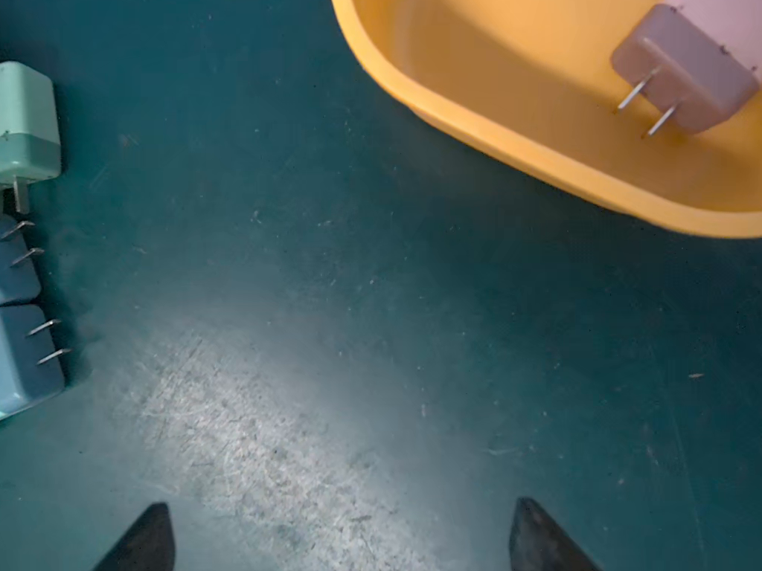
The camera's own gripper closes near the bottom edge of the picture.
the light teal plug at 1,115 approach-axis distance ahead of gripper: 161 mm.
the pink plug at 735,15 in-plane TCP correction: 125 mm to the right, then 81 mm up.
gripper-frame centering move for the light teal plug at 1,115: 151 mm to the left, then 42 mm up.
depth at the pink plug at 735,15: 161 mm.
